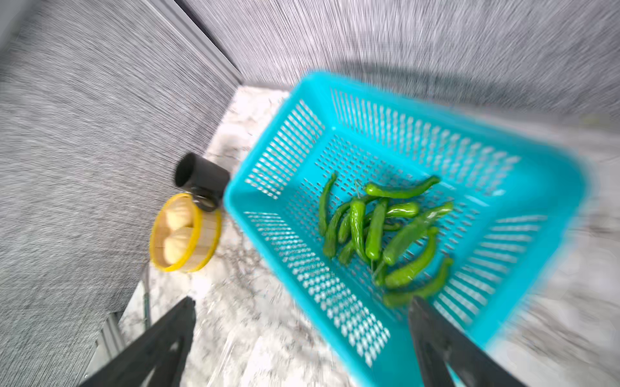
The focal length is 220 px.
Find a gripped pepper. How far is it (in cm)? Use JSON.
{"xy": [334, 175], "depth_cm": 38.8}
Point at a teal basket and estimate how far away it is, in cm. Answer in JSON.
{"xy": [343, 126], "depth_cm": 40.4}
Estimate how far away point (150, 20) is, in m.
0.49
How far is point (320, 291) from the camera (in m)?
0.28
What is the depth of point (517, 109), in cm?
29.9
